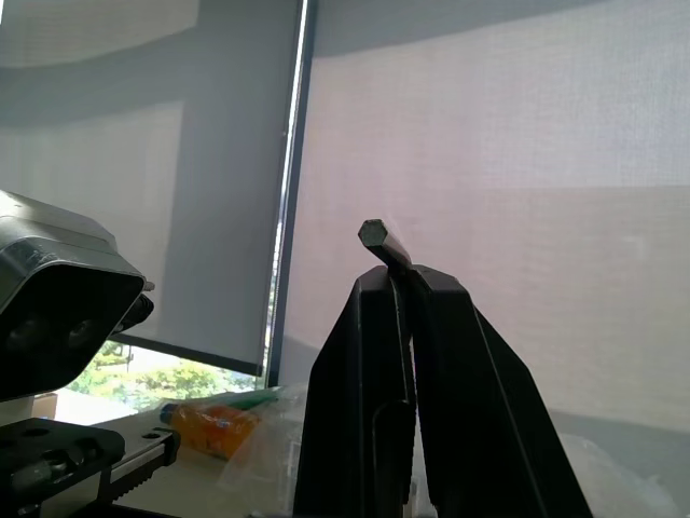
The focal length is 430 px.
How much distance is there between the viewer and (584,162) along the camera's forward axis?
0.59 m

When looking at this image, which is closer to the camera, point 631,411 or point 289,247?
point 631,411

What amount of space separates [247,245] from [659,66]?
27.53 inches

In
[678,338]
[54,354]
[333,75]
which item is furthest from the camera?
[333,75]

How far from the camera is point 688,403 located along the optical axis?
510 mm

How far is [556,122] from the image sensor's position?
23.85 inches

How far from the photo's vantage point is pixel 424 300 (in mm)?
75

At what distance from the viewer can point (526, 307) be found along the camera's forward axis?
60.6 cm

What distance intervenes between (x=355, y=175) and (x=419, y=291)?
697 mm

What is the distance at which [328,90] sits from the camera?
78.9 cm

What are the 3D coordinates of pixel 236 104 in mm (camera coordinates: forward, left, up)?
(847, 206, 310)

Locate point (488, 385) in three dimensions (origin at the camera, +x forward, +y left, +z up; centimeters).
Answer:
(6.3, -2.2, -1.9)

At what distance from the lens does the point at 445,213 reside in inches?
26.56

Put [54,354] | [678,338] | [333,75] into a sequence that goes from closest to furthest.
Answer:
[54,354], [678,338], [333,75]

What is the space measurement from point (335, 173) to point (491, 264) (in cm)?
31.8

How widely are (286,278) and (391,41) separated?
1.532 ft

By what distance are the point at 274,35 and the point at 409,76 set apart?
297mm

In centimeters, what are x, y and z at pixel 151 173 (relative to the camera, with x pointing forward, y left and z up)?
(90.7, 40.3, 18.4)

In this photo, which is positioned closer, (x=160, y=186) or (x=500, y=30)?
(x=500, y=30)

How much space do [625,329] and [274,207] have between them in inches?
23.53

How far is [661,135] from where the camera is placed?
0.55 m

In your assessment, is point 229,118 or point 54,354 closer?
point 54,354

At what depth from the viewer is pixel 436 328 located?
70mm
